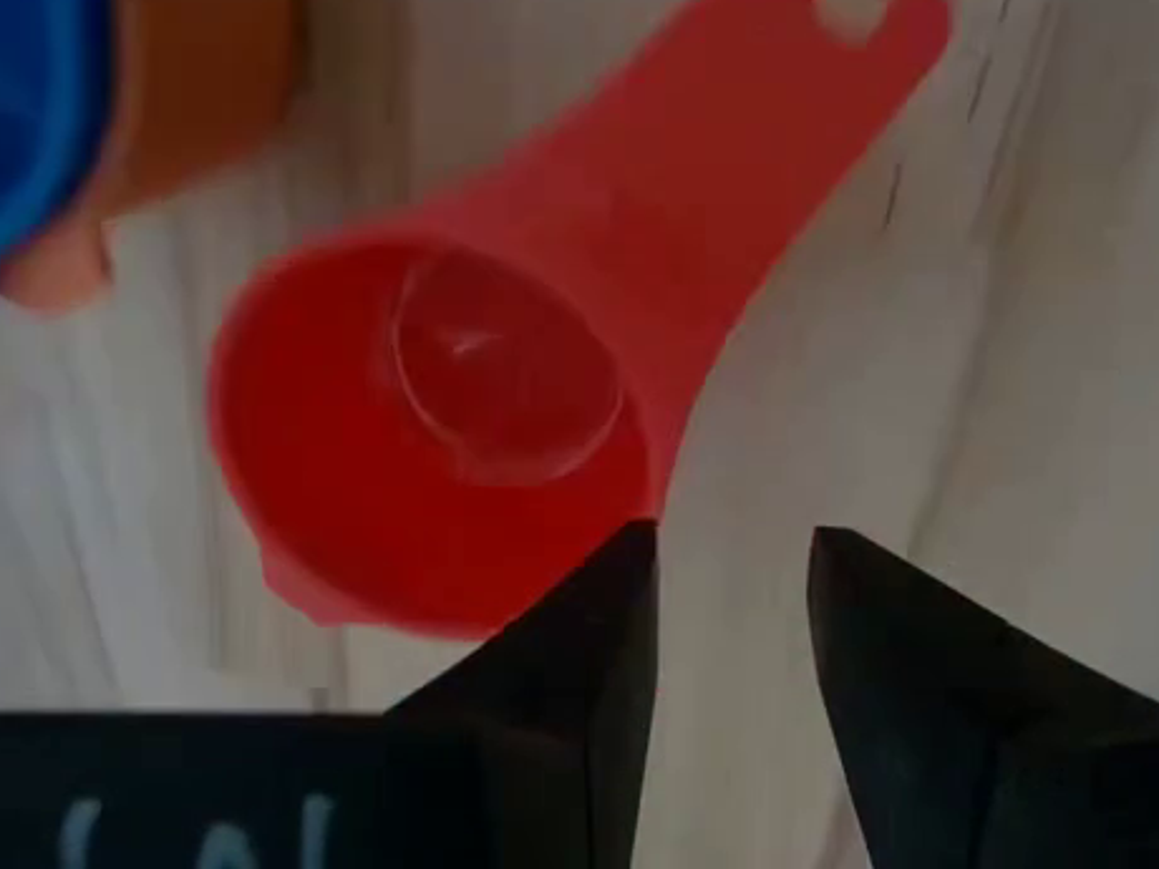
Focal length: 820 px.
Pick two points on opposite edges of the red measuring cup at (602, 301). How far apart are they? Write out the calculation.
Real span ≈ 13.4 cm
Opposite edges: (257, 531), (904, 102)
Span in the image = √((904 - 257)² + (531 - 102)²) = 776 px
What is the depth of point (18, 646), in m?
0.223
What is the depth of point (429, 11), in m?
0.144
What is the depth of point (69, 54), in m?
0.099
